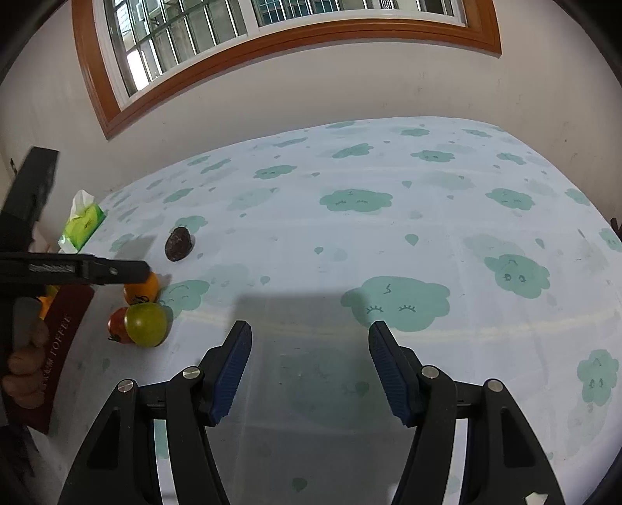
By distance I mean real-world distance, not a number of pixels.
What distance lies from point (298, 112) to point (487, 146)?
537mm

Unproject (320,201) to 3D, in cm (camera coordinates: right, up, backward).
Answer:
(1.1, 6.6, -24.5)

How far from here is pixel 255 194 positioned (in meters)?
0.287

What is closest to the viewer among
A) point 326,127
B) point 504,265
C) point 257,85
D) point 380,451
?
point 380,451

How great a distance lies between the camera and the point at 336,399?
11.3 centimetres

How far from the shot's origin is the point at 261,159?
380 millimetres

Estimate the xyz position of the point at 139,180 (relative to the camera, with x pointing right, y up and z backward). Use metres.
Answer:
(-0.542, 0.266, -0.587)

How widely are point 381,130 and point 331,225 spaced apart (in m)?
0.300

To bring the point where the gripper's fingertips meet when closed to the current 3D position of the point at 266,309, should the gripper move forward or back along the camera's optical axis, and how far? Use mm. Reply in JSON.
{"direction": "forward", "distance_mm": 34}

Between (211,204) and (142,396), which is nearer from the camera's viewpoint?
(142,396)

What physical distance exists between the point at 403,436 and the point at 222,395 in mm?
89

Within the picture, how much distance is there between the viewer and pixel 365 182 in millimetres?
256

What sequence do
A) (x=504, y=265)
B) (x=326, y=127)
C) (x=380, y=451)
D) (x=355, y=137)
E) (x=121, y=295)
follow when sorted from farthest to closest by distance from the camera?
(x=326, y=127), (x=355, y=137), (x=121, y=295), (x=504, y=265), (x=380, y=451)

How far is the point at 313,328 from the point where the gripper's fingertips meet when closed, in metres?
0.017

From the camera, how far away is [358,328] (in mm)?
139

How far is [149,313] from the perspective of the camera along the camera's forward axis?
147mm

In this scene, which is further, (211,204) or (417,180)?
(211,204)

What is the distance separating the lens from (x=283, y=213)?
243mm

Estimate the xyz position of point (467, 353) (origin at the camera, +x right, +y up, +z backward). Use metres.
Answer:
(0.091, -0.052, -0.110)

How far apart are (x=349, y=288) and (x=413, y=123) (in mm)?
429

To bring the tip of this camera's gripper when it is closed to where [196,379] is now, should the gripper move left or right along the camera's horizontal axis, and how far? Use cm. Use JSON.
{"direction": "left", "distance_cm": 4.2}

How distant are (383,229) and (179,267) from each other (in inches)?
7.92

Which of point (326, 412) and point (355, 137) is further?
point (355, 137)

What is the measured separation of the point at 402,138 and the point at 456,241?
0.261 meters

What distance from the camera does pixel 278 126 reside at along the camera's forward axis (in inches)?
25.84

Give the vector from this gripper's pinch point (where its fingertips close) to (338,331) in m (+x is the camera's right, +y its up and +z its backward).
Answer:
(0.017, -0.005, -0.012)

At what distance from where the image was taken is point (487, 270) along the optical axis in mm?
143
